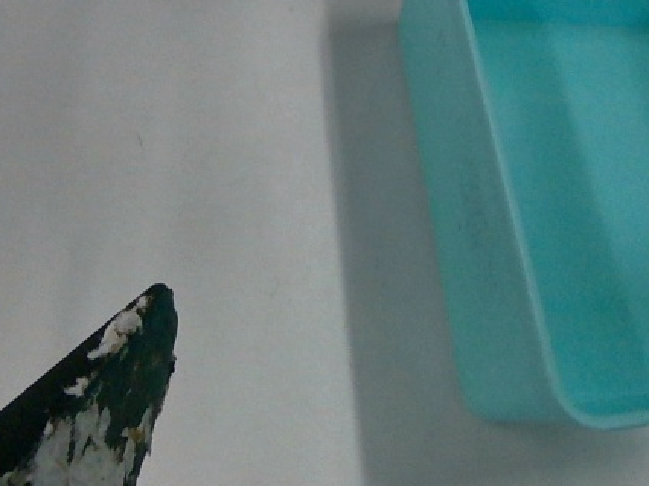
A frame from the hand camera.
Query: Lateral shift needed to align the end effector with the light turquoise blue bin? Use a full sentence.
Result: Laterally, the light turquoise blue bin lies away from the gripper tips by 152 mm right.
Query: fingertips to the light turquoise blue bin, forward component along the gripper's axis only? Use a full sentence.
Result: To be level with the light turquoise blue bin, the gripper must still advance 295 mm.
